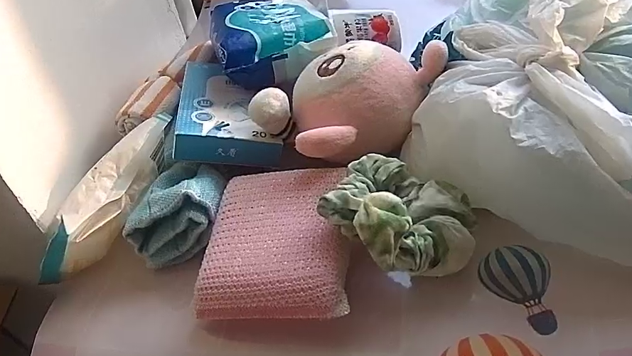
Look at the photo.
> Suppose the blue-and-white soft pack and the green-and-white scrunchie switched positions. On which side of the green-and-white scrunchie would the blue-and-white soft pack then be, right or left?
right
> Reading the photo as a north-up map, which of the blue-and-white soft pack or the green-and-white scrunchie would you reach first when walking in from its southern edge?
the green-and-white scrunchie
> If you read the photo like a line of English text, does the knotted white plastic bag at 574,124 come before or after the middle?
after
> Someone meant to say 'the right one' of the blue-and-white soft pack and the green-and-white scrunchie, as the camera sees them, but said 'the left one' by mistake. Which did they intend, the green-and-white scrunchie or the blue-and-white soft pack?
the green-and-white scrunchie
